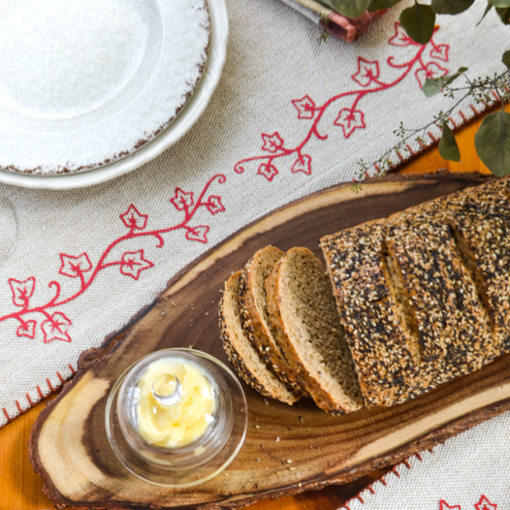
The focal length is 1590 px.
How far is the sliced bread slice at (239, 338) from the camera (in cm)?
116.2
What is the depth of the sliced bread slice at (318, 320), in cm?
116.0
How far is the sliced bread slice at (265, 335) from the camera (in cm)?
115.6
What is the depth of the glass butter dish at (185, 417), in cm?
116.2
